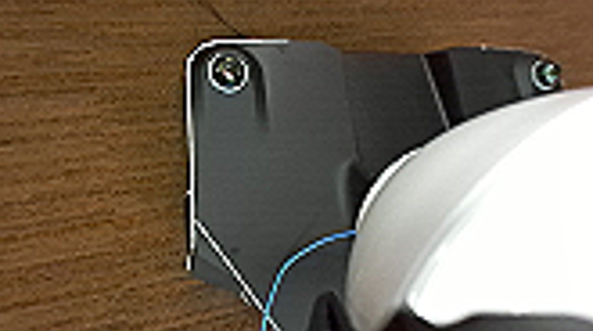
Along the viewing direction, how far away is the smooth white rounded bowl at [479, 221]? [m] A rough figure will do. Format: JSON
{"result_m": 0.12}
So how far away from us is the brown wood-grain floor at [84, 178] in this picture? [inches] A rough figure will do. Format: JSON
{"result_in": 26}
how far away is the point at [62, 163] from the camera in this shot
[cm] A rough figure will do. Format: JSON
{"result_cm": 65}
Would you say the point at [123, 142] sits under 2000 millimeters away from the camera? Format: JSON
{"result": true}
